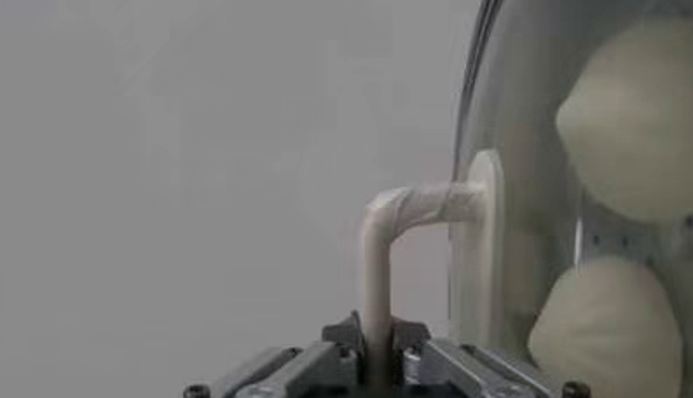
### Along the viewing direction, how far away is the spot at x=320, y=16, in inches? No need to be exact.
Seen from the camera, the spot at x=320, y=16 lies at a depth of 24 in.

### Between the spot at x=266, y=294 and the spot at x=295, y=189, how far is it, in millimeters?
The direct distance between the spot at x=295, y=189 and the spot at x=266, y=294 works out to 106 mm.

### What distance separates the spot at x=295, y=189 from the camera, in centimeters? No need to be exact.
The camera is separated from the spot at x=295, y=189 by 57 cm.

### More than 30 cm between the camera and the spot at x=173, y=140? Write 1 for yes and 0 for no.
1

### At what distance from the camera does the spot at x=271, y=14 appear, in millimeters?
The range from the camera to the spot at x=271, y=14 is 604 mm.

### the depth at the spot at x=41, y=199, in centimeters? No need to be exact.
Measured from the camera, the spot at x=41, y=199 is 53 cm away.

